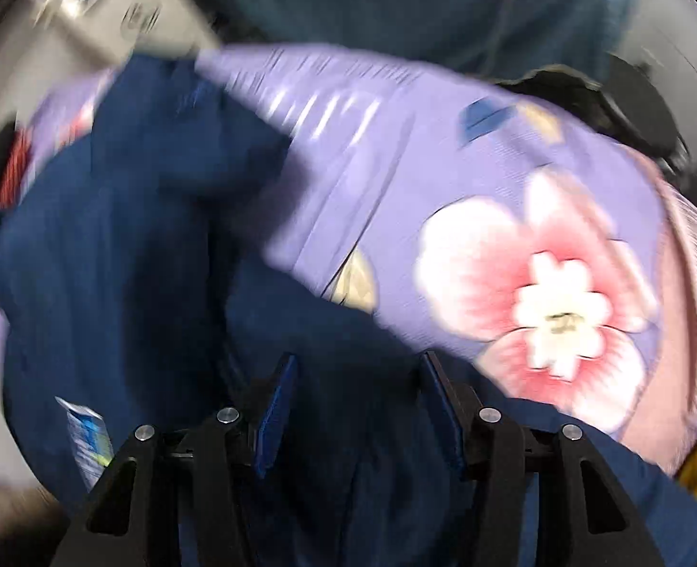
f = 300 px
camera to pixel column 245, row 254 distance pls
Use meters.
Roughly 0.159 metres
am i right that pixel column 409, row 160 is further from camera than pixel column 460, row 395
Yes
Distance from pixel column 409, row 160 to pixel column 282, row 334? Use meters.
Roughly 0.117 metres
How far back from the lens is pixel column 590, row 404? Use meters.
Roughly 0.119 metres
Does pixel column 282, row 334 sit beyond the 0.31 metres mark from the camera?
No
